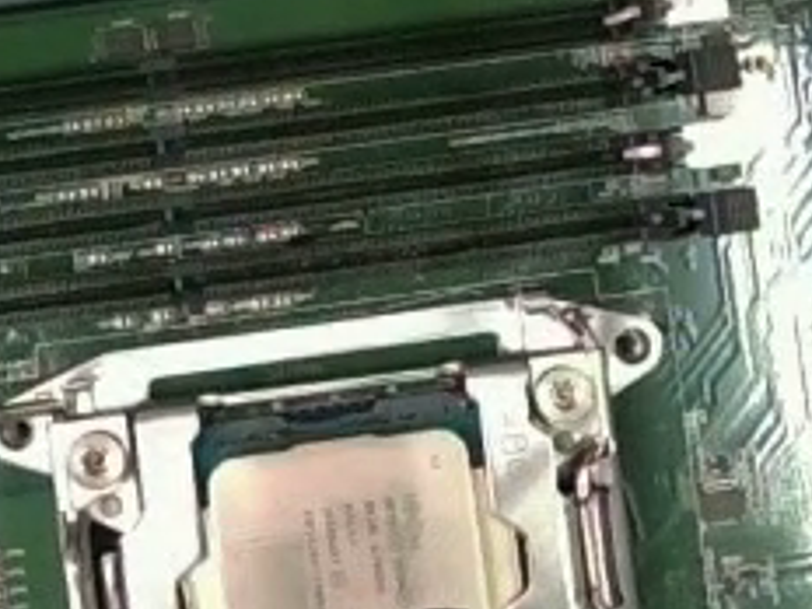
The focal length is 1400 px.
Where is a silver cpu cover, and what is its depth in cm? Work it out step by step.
Position in the image: (211, 603)
Opposite edges: (66, 597), (625, 526)
Size in pixels = √((625 − 66)² + (597 − 526)²) = 563 px
Physical size ≈ 8.3 cm
Depth = focal length × physical size ÷ size in pixels = 1400 × 8.3 ÷ 563 = 20.6 cm
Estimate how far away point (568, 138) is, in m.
0.21
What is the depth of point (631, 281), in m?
0.21
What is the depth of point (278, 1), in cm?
21.2
